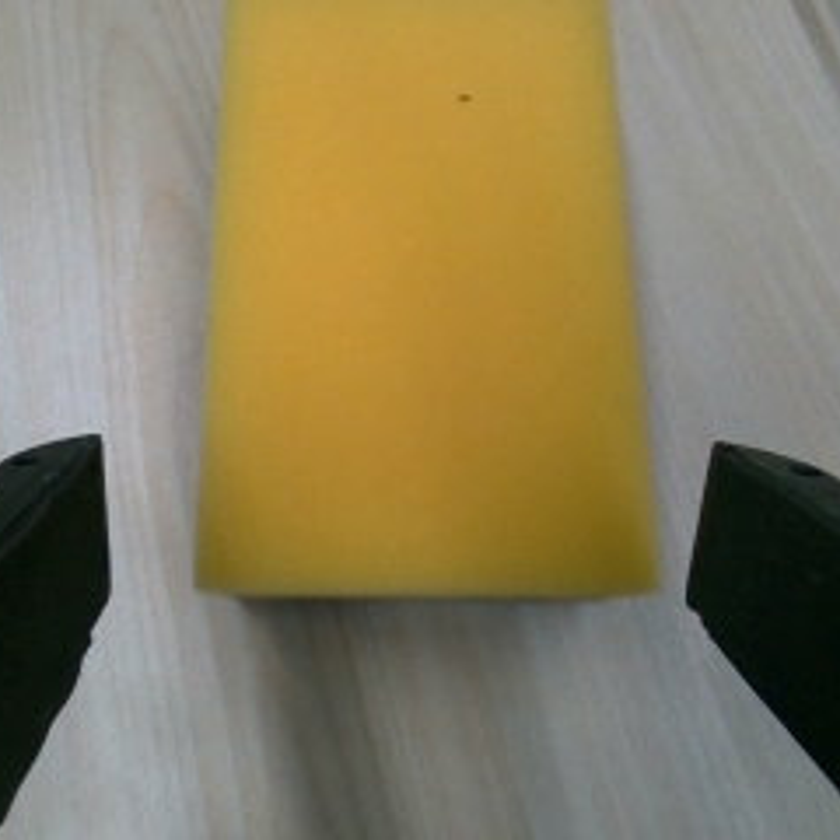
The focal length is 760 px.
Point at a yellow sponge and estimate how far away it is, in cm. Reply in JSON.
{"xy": [425, 299], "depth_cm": 12.1}
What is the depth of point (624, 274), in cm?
12.4
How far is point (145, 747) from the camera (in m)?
0.139
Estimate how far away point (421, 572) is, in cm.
11.3
